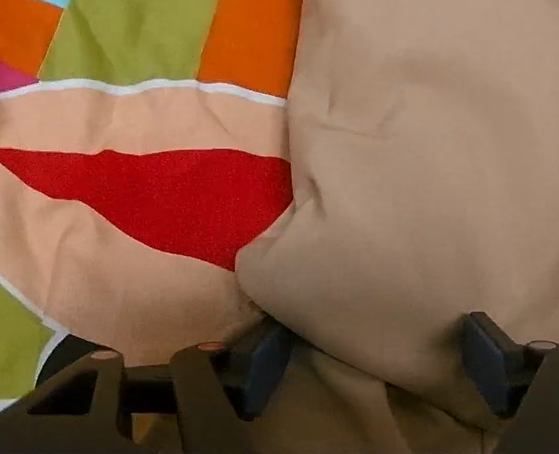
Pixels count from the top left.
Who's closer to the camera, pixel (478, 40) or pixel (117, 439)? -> It's pixel (117, 439).
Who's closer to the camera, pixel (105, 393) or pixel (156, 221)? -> It's pixel (105, 393).
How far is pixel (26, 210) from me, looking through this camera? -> Its depth is about 0.176 m.
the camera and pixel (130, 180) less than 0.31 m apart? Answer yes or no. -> yes
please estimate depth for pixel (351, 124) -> 0.167 m from the camera.
